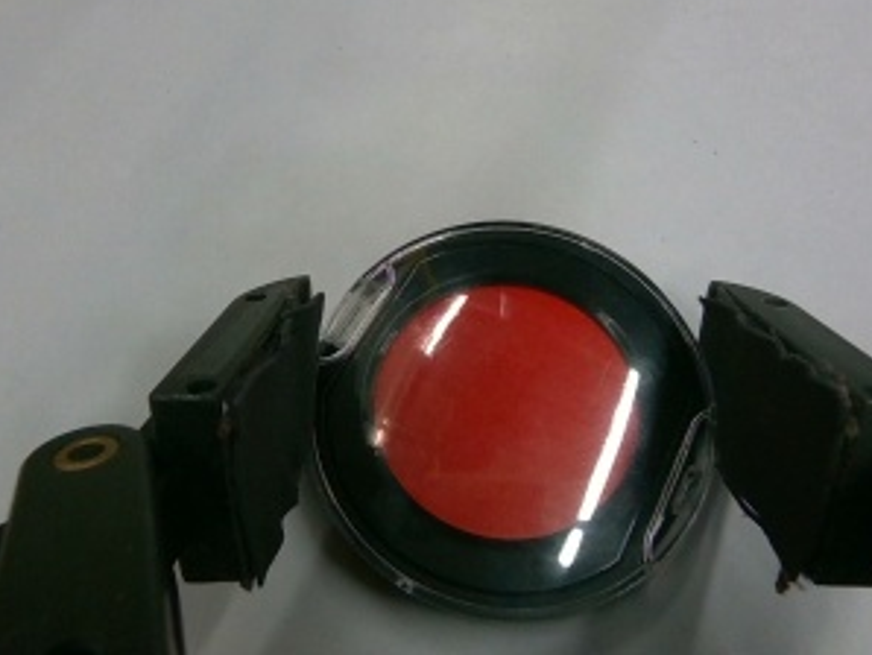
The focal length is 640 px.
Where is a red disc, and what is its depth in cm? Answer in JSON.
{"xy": [504, 384], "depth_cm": 9.0}
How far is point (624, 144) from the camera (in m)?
0.129
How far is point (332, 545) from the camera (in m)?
0.095
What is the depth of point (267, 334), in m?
0.079
